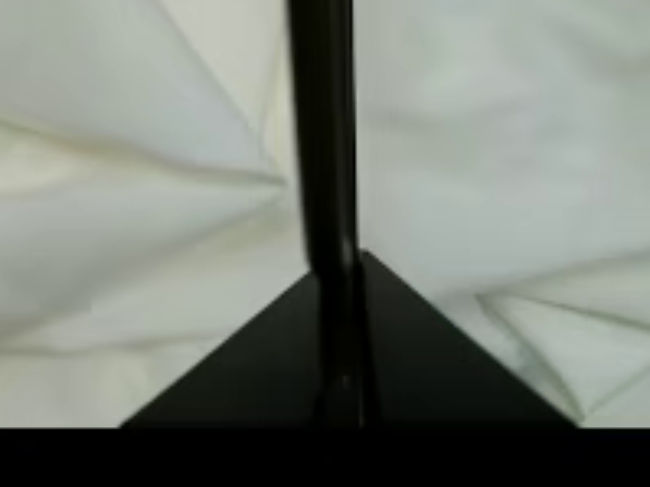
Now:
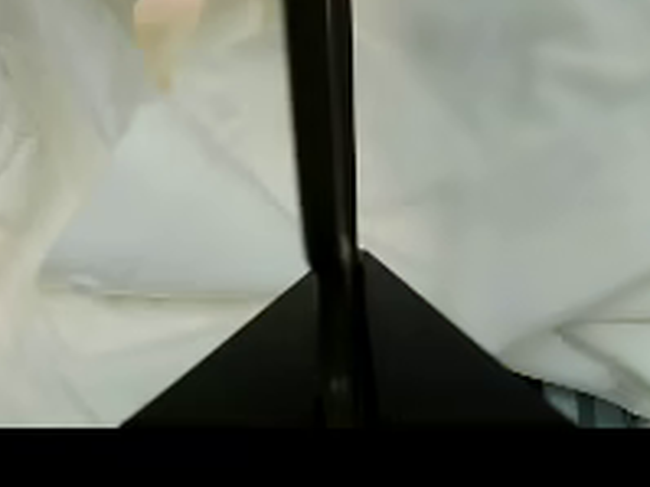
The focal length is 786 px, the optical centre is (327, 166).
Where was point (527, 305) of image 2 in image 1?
[456, 265]
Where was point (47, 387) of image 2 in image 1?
out of view
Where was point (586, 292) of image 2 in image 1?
[517, 265]
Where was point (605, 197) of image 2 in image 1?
[564, 173]
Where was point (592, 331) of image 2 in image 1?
[513, 306]
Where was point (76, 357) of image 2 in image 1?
out of view
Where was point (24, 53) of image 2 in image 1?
out of view
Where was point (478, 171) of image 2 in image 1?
[443, 112]
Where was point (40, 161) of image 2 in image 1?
out of view
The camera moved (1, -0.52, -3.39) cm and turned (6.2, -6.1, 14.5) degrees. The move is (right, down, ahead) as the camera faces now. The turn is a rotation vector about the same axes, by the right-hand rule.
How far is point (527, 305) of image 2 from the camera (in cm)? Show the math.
Match in image 1: (456, 265)
Lens distortion: small
Corrected for the turn = (456, 265) rotated by (-6.2, 6.1, -14.5) degrees = (579, 308)
Parallax in x = 579 - 527 = 52 px
Pixels from centre = 579 - 327 = 252 px
Depth = (focal length * move right - pixels from centre * move ahead) / parallax = (786 * 1 - 252 * (-3.39)) / 52 = (786 - (-854.28)) / 52 = 1640.28 / 52 = 31.5 cm
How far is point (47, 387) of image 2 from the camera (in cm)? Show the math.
Match in image 1: out of view, so can't triangulate
Estimated depth ≈ 27.8 cm
